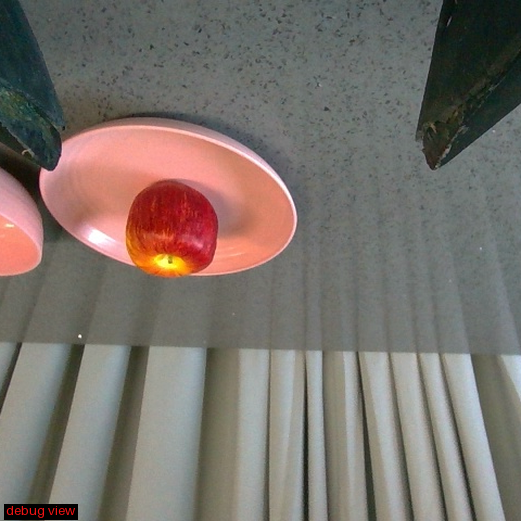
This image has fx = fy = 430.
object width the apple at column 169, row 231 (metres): 0.07
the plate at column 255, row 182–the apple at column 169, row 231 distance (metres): 0.08
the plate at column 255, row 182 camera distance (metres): 0.34
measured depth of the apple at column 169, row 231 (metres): 0.30
